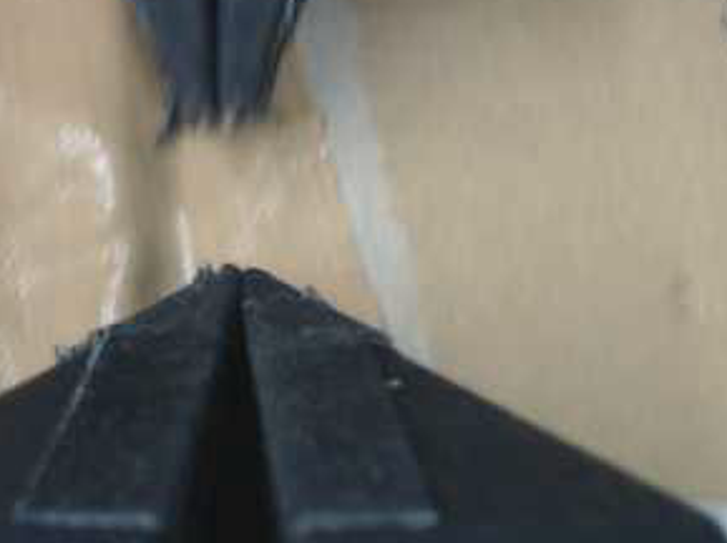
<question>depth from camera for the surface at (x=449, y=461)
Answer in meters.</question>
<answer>About 0.108m</answer>
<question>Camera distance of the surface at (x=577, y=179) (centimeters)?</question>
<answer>About 19.1cm</answer>
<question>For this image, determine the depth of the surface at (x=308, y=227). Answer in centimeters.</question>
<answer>About 18.1cm</answer>
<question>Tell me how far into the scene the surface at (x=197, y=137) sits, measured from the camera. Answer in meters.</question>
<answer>About 0.184m</answer>
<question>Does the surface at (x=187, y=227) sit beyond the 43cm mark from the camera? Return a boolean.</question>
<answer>False</answer>
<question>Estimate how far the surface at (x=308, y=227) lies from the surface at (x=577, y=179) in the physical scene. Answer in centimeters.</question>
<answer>About 3.3cm</answer>
